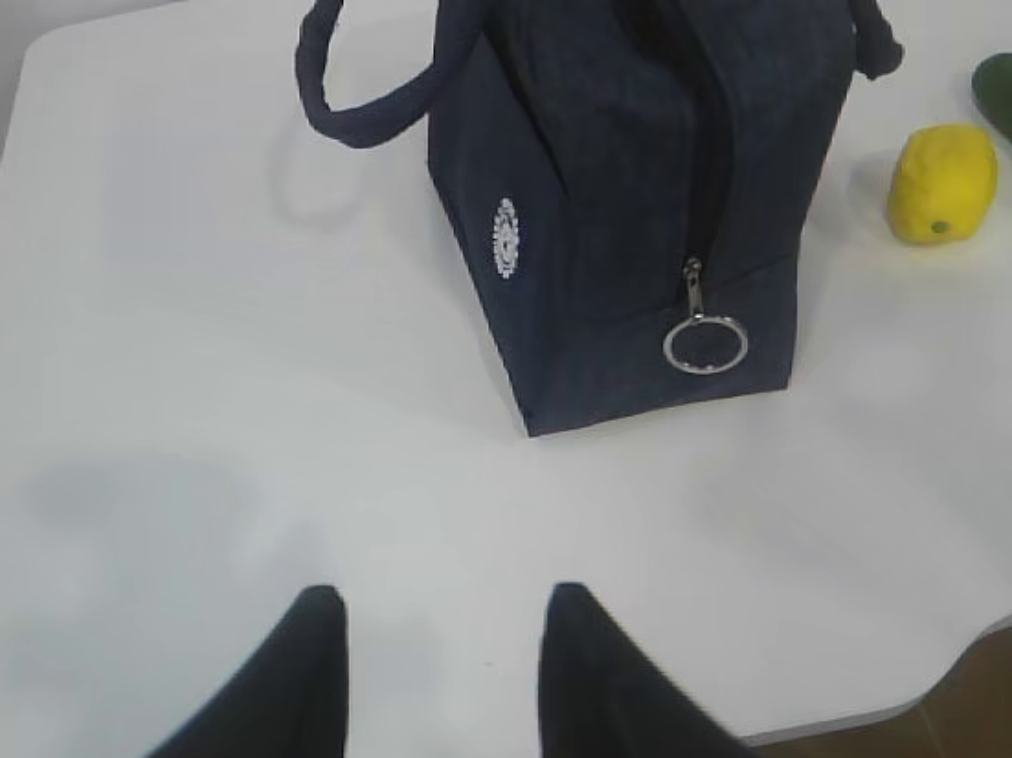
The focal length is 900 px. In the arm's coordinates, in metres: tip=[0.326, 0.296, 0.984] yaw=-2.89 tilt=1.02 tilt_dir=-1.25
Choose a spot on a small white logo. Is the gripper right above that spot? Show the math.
Small white logo: at (506, 239)
Where the gripper would land: below the image
Offset right in the image ≈ 0.014 m
Offset up in the image ≈ 0.267 m
Image right, in the arm's axes = (cos(yaw), sin(yaw)) = (cos(-2.89), sin(-2.89)) = (-0.969, -0.249)
Image up, in the arm's axes = (-sin(yaw), cos(yaw)) = (0.249, -0.969)
Move = offset right × image right + offset up × image up = 0.014 × (-0.969, -0.249) + 0.267 × (0.249, -0.969) = (0.053, -0.262) m
New position = tip + move = (0.326, 0.296) + (0.053, -0.262) = (0.379, 0.034) m
Length of the move = √(0.053² + (-0.262)²) = 0.267 m
Lined up (within 0.02 m)? 0.267 ≥ 0.02, so no
